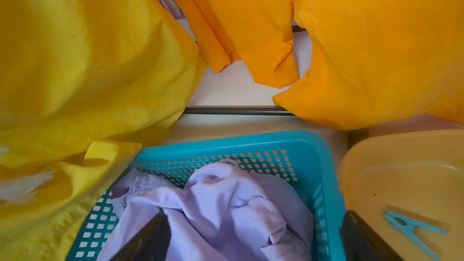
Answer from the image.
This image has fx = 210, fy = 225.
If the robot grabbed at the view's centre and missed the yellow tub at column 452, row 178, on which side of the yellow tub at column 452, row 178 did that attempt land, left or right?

left

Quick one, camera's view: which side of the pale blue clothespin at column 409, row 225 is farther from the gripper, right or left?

right

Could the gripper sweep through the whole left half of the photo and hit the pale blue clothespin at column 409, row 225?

no

